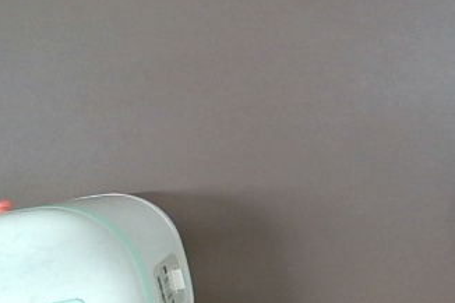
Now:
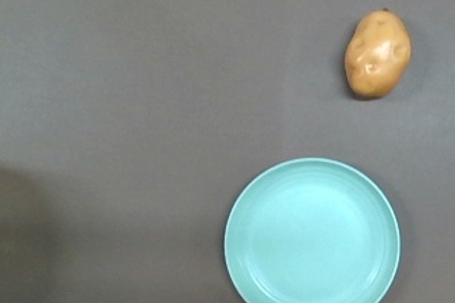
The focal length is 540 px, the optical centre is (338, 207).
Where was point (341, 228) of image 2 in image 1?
out of view
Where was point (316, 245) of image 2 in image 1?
out of view
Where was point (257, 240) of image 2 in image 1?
out of view
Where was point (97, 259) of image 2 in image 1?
[337, 281]
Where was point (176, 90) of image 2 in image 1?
[405, 59]
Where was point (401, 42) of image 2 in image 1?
out of view
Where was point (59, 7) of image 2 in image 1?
out of view
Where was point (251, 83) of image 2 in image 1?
out of view
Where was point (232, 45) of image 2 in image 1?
out of view
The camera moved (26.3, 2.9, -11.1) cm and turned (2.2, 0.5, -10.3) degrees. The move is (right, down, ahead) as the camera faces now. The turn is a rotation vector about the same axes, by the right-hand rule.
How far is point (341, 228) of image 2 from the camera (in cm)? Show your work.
Match in image 1: out of view, so can't triangulate
Estimated depth ≈ 61.9 cm
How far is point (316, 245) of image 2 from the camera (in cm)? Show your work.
Match in image 1: out of view, so can't triangulate
Estimated depth ≈ 62.0 cm
